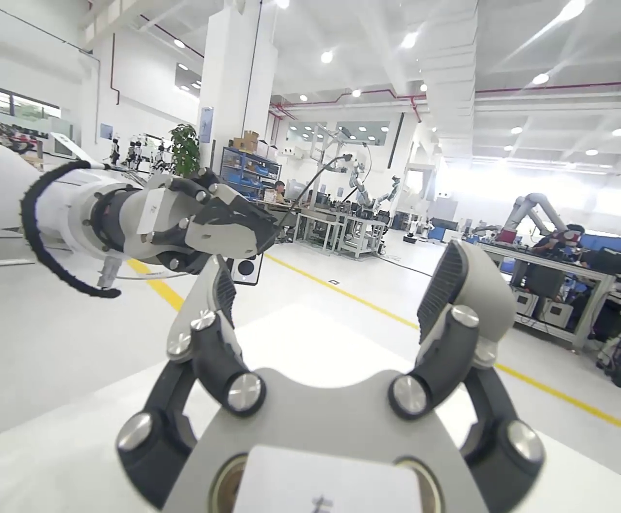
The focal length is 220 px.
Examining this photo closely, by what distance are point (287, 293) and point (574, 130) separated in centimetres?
737.8

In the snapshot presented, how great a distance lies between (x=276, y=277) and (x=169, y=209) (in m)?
2.52

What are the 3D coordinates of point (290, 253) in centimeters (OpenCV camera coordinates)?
(-64.8, 23.1, 367.7)

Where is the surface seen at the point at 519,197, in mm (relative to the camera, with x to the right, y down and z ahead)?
(2749, -607, 3120)

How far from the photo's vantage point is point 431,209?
668.4 centimetres

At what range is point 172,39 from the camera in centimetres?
547.7

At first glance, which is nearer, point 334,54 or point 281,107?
point 334,54

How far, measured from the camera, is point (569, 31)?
3593mm

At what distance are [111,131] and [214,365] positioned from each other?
799.0 cm

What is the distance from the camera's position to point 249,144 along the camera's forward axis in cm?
453.0

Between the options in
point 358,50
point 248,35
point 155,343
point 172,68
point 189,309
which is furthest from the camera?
point 172,68

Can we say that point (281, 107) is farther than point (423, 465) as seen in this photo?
Yes

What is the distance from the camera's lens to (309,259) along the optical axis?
3569mm

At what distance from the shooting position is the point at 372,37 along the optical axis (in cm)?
422.1

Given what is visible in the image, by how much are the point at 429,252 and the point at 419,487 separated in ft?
21.87

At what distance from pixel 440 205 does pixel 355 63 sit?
443.0 cm

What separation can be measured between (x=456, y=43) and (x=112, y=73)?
7550 mm

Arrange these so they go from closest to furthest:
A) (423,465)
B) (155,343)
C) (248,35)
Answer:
(423,465), (155,343), (248,35)

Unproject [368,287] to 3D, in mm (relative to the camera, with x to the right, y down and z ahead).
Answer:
(534, 640, 2943)

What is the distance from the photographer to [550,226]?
10.065ft

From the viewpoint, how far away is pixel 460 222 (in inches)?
251.29

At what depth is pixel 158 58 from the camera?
5.64 metres

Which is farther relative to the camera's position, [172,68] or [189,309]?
[172,68]
